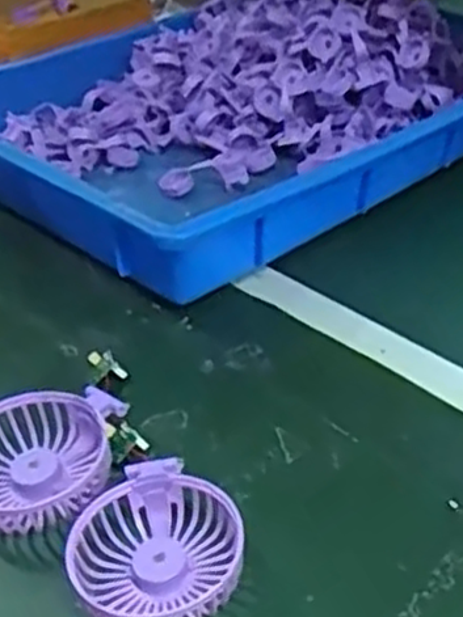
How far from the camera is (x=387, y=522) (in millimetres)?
480

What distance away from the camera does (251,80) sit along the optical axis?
2.683ft

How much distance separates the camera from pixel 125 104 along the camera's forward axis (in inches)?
33.76

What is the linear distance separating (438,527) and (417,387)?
125 mm

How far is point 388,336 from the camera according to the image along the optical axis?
2.021 ft

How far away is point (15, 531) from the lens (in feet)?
1.63

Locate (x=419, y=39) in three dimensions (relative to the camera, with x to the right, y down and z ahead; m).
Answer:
(0.174, -0.246, 0.795)

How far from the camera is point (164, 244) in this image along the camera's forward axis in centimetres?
60.6

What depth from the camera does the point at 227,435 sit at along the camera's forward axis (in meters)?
0.55

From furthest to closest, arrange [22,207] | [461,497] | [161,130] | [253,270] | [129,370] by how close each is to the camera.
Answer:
[161,130]
[22,207]
[253,270]
[129,370]
[461,497]

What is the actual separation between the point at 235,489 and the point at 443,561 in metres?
0.13

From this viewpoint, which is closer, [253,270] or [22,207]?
[253,270]

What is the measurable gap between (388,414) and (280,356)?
9.3 centimetres

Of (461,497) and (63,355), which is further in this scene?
(63,355)

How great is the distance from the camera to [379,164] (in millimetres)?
697

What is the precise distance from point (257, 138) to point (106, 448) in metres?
0.39

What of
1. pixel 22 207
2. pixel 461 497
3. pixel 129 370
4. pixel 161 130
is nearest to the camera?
pixel 461 497

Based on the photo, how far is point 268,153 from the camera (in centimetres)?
80.6

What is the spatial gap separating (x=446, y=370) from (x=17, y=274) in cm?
34.6

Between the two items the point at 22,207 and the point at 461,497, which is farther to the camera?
the point at 22,207

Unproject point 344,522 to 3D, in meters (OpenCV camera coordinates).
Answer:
(0.065, 0.123, 0.484)

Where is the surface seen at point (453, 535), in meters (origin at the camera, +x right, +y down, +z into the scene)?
(0.125, 0.129, 0.468)

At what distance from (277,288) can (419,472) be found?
0.716 feet
